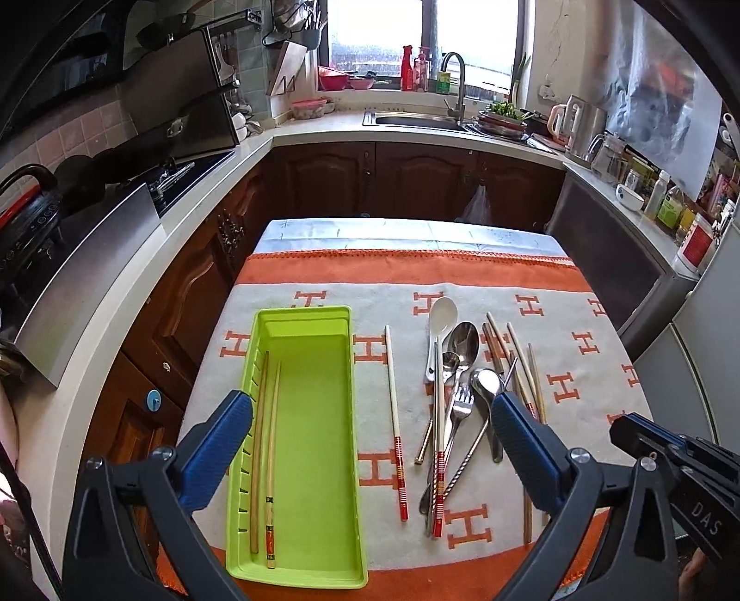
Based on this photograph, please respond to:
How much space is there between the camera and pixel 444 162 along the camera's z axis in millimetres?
854

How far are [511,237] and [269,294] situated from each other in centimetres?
50.2

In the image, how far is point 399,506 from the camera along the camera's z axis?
0.746 ft

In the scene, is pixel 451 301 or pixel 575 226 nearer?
pixel 451 301

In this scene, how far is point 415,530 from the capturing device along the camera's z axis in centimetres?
21.0

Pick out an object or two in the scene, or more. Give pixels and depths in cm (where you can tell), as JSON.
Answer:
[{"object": "metal appliance", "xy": [615, 272]}, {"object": "fork", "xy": [462, 405], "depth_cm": 28.3}, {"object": "white spoon", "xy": [442, 315], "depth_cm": 37.3}, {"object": "cloth-covered table", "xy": [407, 230], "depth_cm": 54.2}, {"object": "lime-green tray", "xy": [305, 312], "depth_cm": 33.9}]

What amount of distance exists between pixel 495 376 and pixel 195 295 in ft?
1.804

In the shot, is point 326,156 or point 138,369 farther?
point 326,156

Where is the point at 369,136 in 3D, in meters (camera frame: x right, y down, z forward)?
(0.003, -0.576, 0.793)

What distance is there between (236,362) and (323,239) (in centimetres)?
28.8

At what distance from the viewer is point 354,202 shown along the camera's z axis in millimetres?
975

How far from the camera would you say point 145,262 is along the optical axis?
328mm

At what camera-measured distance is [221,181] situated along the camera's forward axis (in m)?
0.517

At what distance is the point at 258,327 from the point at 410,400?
0.198 meters

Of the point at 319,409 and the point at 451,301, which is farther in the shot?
the point at 451,301

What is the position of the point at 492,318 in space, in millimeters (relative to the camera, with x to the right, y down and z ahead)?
(180, 7, 385)

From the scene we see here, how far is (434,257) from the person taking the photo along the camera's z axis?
0.476 m

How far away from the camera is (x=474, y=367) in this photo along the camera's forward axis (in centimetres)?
33.5
